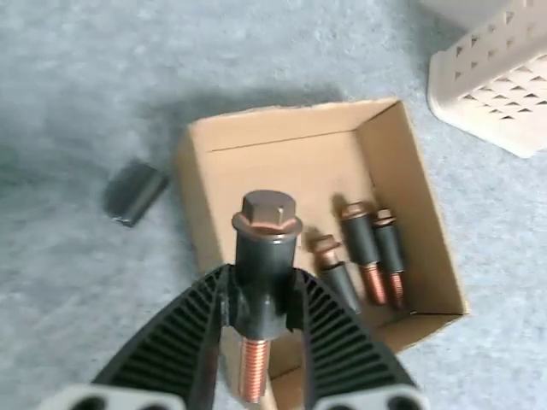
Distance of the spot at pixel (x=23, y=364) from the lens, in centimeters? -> 18.4 centimeters.
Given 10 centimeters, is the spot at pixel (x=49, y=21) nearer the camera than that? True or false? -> False.
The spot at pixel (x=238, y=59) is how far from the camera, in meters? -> 0.285 meters.
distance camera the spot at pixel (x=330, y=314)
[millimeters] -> 101 millimeters.
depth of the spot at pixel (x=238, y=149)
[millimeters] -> 265 millimeters.
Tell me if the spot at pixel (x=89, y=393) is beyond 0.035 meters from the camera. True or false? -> True.
